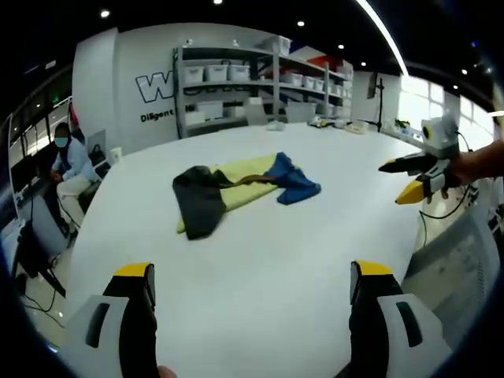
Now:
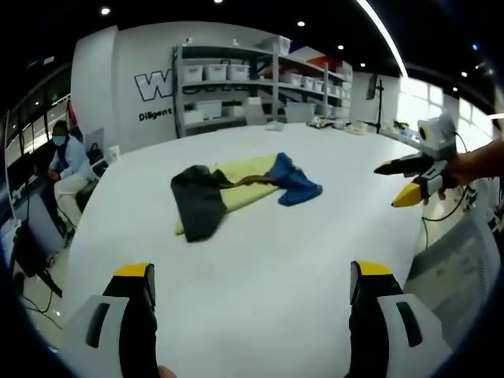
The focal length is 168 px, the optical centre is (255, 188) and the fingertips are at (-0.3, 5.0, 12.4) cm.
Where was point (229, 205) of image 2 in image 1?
[228, 204]
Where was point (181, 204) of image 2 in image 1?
[182, 203]
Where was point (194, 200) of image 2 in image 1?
[195, 199]
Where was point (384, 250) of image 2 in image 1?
[385, 250]
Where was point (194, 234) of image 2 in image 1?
[195, 232]
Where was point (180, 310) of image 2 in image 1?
[180, 307]
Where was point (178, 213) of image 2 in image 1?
[179, 212]
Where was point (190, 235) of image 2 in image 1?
[190, 232]
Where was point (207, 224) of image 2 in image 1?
[207, 223]
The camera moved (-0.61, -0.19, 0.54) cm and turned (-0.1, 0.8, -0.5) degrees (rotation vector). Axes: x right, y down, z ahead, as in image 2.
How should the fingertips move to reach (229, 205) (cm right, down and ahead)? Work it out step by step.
In image 1: (228, 204)
Lens distortion: small
Without the rotation = (228, 204) rotated by (0.1, -0.8, 0.5) degrees = (225, 203)
Disparity in x = 225 - 229 = -4 px, too small to triangulate
Estimated depth ~ 33.8 cm
Right of the camera ~ -5.4 cm
Down from the camera ~ 3.5 cm
From the fingertips = (right, down, depth) - fingertips = (-5.4, 3.5, 33.8) - (-0.3, 5.0, 12.4) = (-5.1, -1.5, 21.4) cm
Between the fingers? no
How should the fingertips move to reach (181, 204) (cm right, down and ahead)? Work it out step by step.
In image 1: (182, 203)
Lens distortion: small
Without the rotation = (182, 203) rotated by (0.1, -0.8, 0.5) degrees = (179, 202)
Disparity in x = 179 - 181 = -2 px, too small to triangulate
Estimated depth ~ 33.8 cm
Right of the camera ~ -16.0 cm
Down from the camera ~ 3.4 cm
From the fingertips = (right, down, depth) - fingertips = (-16.0, 3.4, 33.8) - (-0.3, 5.0, 12.4) = (-15.7, -1.6, 21.4) cm
Between the fingers? no
